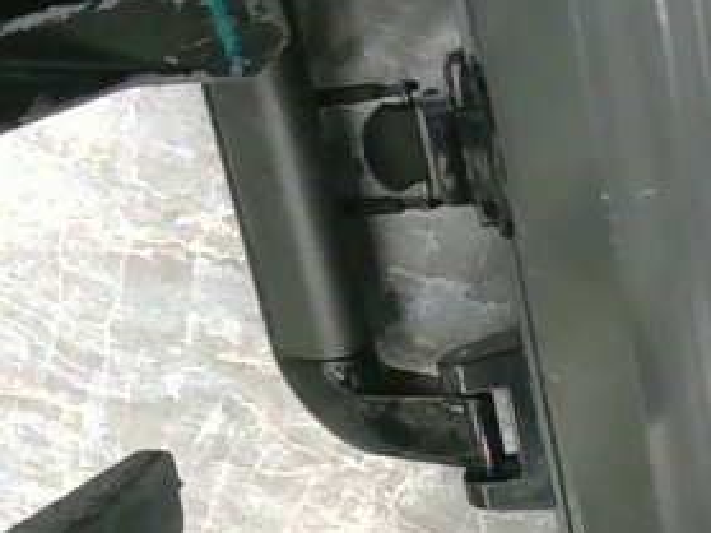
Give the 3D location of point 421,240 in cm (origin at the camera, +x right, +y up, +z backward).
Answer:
(1.7, 0.6, -27.0)

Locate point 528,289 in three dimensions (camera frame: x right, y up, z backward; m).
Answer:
(0.029, -0.004, -0.178)

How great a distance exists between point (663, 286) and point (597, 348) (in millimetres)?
15

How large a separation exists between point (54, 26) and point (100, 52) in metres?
0.010

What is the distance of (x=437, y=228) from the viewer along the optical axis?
0.269 m

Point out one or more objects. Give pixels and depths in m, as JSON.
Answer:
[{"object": "black latch", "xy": [406, 141], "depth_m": 0.232}]

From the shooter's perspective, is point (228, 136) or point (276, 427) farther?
point (276, 427)

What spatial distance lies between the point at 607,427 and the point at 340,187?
9.8 centimetres

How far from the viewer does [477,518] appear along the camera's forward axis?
0.935 feet

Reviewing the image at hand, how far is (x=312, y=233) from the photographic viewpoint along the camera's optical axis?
0.809 ft

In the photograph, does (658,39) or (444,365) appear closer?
(658,39)

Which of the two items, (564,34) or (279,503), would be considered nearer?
(564,34)

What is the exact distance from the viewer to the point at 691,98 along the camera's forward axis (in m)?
0.161

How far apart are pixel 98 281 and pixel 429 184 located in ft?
0.303

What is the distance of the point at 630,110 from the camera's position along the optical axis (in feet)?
0.530

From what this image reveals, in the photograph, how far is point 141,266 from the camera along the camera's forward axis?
0.276m

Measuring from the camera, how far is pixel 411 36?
25.9cm

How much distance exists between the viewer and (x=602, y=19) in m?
0.159
